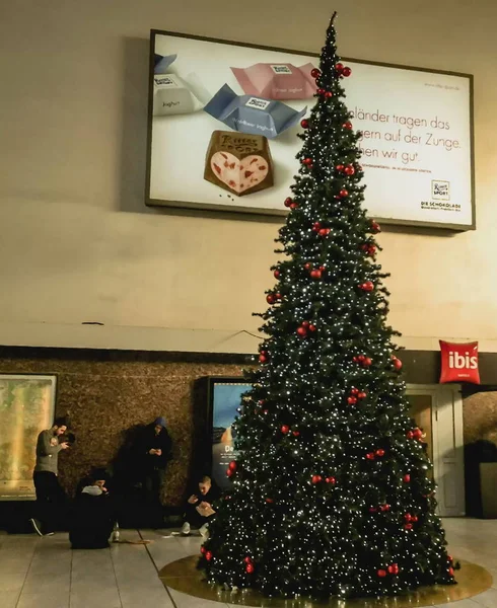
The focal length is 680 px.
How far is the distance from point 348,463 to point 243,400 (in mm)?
1185

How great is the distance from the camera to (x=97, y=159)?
10.7 m

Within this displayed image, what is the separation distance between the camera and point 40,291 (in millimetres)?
10250

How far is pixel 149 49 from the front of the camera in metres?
11.1

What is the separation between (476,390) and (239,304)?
176 inches

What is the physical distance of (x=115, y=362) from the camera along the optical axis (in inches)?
407

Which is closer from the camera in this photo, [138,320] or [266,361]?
[266,361]

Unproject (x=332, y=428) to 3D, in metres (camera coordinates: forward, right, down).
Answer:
(6.10, 0.75, 1.12)

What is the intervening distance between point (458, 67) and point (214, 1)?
182 inches

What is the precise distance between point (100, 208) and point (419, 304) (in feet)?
18.2

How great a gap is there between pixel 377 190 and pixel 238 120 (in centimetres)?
263

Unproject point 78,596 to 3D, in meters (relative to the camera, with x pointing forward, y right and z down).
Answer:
(6.00, -1.50, 2.59)

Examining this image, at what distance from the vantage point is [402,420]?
6.29 metres

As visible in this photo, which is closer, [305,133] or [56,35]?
[305,133]

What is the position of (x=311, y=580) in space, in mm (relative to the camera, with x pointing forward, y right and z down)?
(5863, 548, 2389)

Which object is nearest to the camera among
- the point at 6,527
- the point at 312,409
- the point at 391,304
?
the point at 312,409

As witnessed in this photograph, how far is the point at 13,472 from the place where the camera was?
970 centimetres

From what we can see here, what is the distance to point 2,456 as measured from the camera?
9.70 meters

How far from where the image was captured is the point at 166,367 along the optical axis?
10.5 m

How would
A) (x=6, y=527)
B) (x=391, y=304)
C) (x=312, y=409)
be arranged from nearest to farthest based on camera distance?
(x=312, y=409)
(x=6, y=527)
(x=391, y=304)

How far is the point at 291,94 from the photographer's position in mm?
11531

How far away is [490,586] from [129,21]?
31.9 ft

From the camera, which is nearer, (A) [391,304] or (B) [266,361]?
(B) [266,361]
